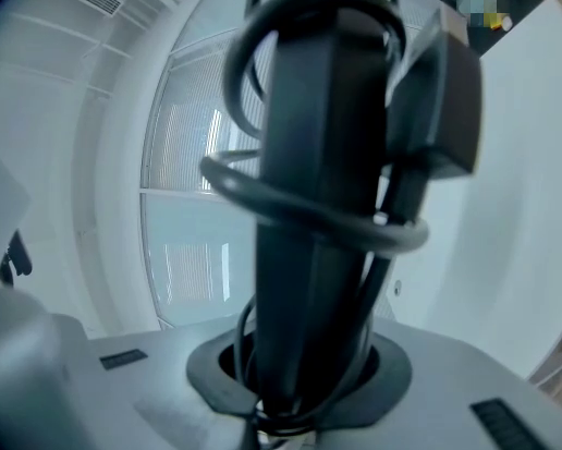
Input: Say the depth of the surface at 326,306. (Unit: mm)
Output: The estimated depth of the surface at 326,306 from the camera is 63 mm.
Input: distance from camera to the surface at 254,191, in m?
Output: The estimated depth of the surface at 254,191 from the camera is 0.063 m.
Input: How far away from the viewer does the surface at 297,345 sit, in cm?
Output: From where the picture was taken, the surface at 297,345 is about 6.7 cm away.
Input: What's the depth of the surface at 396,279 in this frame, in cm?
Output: The distance from the camera to the surface at 396,279 is 49.4 cm.
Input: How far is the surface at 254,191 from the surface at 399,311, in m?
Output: A straight line from the surface at 254,191 to the surface at 399,311 would be 0.607 m long.
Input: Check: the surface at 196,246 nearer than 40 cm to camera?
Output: no
